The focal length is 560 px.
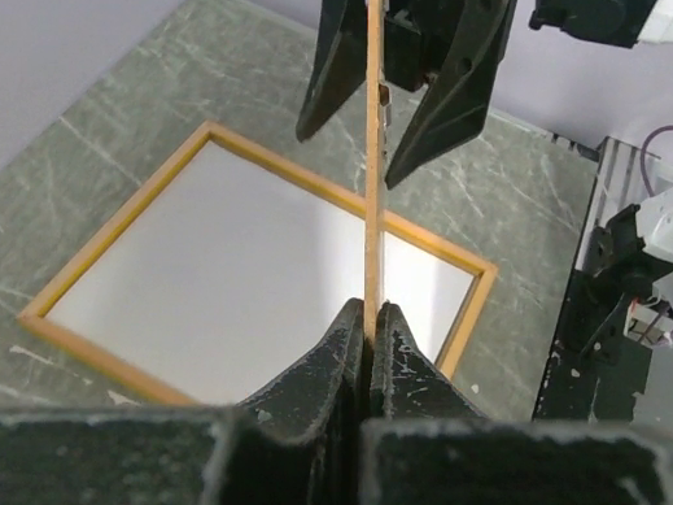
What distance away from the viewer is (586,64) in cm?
78.0

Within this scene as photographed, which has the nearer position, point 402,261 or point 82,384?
point 82,384

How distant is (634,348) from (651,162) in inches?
13.29

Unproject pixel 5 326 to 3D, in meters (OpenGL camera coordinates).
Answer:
(-0.348, -0.078, -0.634)

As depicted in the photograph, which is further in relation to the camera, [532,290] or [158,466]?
[532,290]

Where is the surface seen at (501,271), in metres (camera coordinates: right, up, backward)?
(0.219, -0.026, -0.723)

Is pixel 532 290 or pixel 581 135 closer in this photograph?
pixel 532 290

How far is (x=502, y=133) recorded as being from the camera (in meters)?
0.845

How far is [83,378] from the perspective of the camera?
2.014ft

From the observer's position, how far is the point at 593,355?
0.665 m

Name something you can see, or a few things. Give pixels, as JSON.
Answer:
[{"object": "panel", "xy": [374, 127]}]

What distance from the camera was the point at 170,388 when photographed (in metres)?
0.608

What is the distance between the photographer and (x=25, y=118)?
28.66 inches

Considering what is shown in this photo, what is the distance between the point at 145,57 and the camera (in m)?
0.844

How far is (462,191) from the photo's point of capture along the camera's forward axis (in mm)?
782

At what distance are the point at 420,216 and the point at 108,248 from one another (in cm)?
38.8

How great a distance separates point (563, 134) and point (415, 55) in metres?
0.653

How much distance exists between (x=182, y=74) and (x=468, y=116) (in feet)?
2.017
